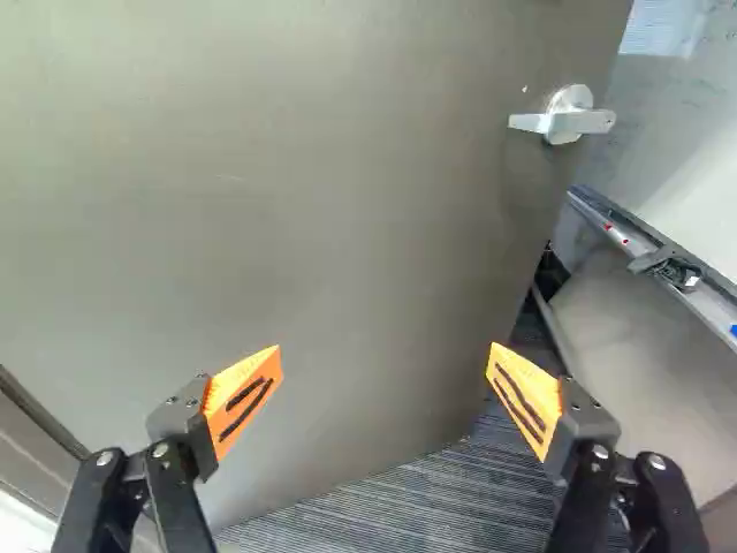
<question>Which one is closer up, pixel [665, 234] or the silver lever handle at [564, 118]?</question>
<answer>the silver lever handle at [564, 118]</answer>
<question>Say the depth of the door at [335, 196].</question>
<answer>roughly 37.6 centimetres</answer>
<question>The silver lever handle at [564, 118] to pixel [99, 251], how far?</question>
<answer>roughly 61.8 centimetres</answer>
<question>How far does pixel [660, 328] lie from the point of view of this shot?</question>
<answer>roughly 90.6 centimetres</answer>
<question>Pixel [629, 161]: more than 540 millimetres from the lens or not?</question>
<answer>yes</answer>
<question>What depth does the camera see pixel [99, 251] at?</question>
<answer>roughly 31.6 centimetres</answer>
